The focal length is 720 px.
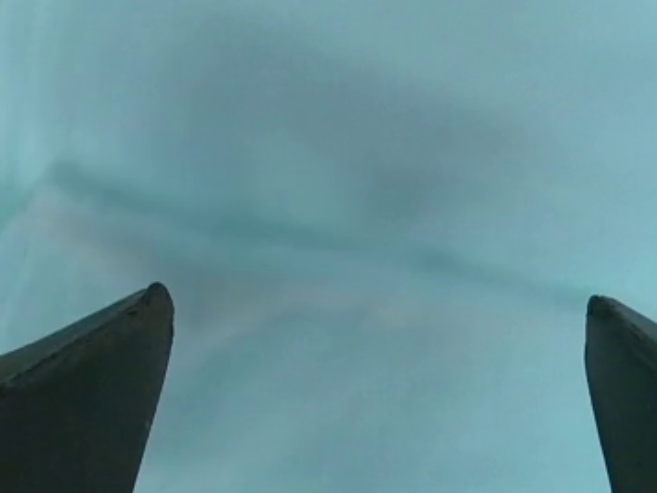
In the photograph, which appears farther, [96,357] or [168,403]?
[168,403]

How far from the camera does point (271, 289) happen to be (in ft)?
0.752

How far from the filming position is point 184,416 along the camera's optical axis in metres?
0.236

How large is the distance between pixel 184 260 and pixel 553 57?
13.3cm

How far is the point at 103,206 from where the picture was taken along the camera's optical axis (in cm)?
20.5

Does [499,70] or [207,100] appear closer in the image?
[207,100]

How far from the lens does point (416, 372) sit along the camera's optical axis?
25.7 centimetres

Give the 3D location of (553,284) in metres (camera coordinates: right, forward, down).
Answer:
(0.084, 0.262, 0.014)

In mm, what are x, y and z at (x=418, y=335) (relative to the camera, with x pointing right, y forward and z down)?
(32, 252, 31)

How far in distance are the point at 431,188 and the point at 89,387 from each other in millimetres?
142

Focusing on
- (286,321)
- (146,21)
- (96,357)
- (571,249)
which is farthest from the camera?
(571,249)

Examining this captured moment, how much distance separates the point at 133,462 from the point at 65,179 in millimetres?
92

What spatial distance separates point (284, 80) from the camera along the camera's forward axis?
0.677ft

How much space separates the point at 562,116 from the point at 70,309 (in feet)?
0.544

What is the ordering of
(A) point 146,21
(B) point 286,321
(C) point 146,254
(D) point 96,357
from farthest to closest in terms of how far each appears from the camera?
(B) point 286,321, (C) point 146,254, (A) point 146,21, (D) point 96,357

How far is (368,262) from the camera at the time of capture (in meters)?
0.235

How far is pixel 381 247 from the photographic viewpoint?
0.771 feet

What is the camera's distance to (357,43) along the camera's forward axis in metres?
0.208

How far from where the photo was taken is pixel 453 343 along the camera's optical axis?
0.846 feet

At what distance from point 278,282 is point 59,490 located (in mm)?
125

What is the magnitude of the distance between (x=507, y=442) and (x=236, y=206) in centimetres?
14.9

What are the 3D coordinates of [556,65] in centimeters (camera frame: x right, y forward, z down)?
(7.5, 22.9, -6.0)

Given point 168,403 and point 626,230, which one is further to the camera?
point 626,230
